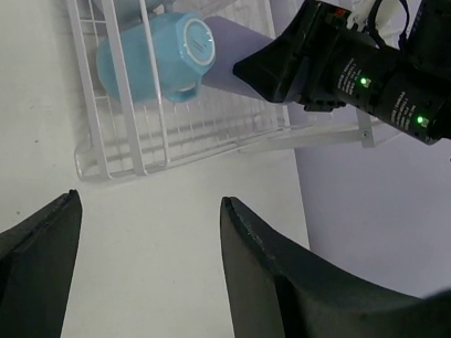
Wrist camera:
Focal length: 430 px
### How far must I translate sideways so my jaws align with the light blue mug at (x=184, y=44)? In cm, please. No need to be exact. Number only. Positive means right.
+2

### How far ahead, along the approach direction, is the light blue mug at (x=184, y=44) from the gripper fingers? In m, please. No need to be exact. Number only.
0.26

